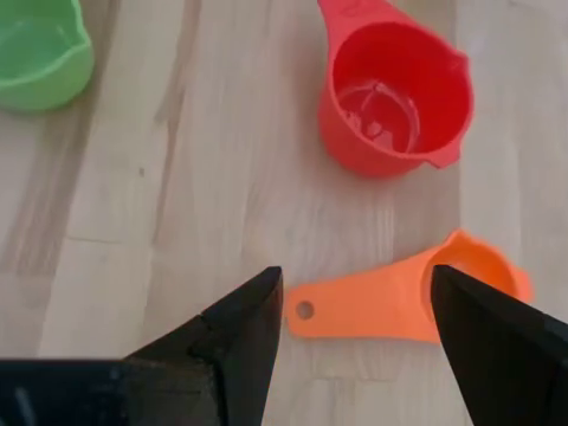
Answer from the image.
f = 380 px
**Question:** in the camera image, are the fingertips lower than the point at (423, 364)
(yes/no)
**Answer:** no

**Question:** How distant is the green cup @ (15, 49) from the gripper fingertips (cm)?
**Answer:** 23.9 cm

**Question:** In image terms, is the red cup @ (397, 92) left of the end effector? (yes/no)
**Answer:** no

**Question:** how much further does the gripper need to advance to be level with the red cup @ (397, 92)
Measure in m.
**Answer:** 0.173 m

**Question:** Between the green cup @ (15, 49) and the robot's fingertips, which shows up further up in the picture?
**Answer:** the green cup @ (15, 49)

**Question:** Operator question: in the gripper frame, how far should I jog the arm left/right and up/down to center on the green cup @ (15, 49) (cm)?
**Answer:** left: 18.3 cm, up: 6.8 cm

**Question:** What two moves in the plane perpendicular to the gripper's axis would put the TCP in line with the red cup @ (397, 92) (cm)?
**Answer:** right: 4.1 cm, up: 4.2 cm

